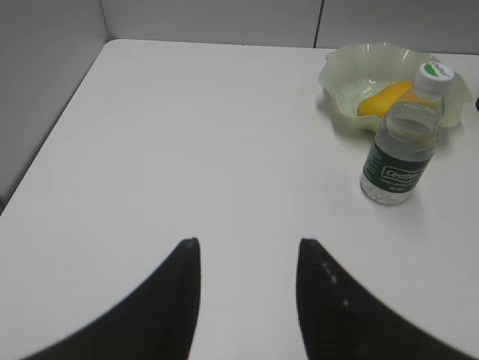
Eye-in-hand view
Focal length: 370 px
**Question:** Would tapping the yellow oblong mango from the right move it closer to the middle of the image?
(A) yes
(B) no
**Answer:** A

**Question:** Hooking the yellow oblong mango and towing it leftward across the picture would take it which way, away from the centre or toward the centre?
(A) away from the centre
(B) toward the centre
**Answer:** B

